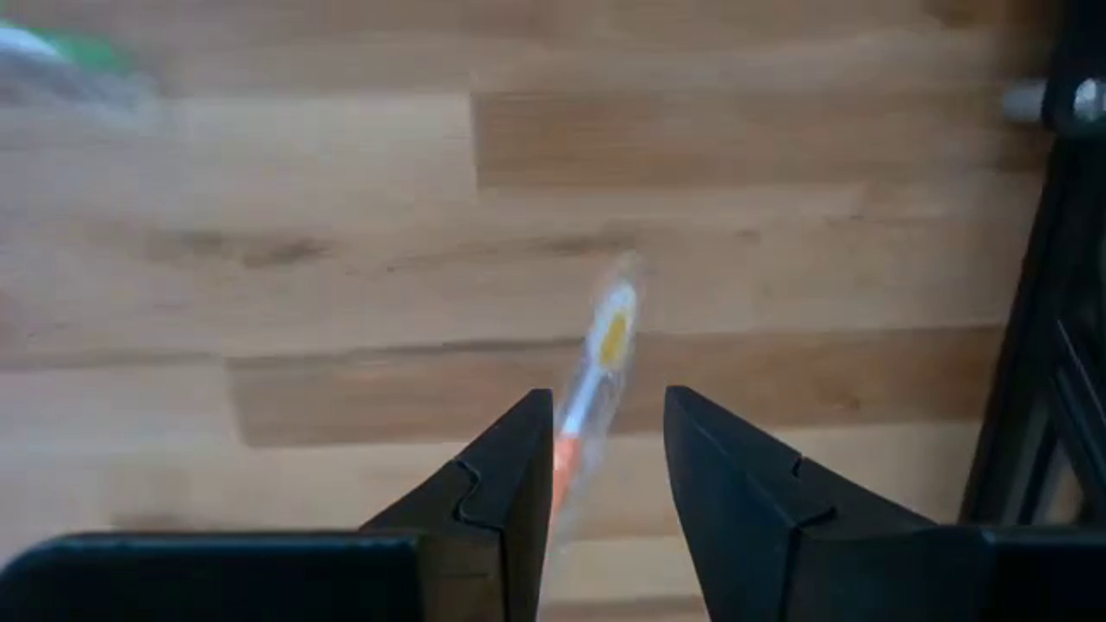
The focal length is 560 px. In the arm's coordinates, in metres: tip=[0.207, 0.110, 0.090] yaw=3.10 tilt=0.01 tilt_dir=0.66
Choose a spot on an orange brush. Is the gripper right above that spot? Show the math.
Orange brush: at (588, 389)
Going straight down, the gripper lands at: (597, 263)
Error right in the picture ~ -0.003 m
Error up in the picture ~ -0.050 m
Picture right, in the arm's axes = (cos(yaw), sin(yaw)) = (cos(3.10), sin(3.10)) = (-0.999, 0.042)
Picture up, in the arm's axes = (-sin(yaw), cos(yaw)) = (-0.042, -0.999)
Move = error right * picture right + error up * picture up = -0.003 * (-0.999, 0.042) + (-0.050) * (-0.042, -0.999) = (0.005, 0.050) m
Goal = tip + move = (0.207, 0.110) + (0.005, 0.050) = (0.212, 0.160) m
Length of the move = sqrt(0.005**2 + 0.050**2) = 0.050 m
Lined up (within 0.02 m)? 0.050 >= 0.02, so no
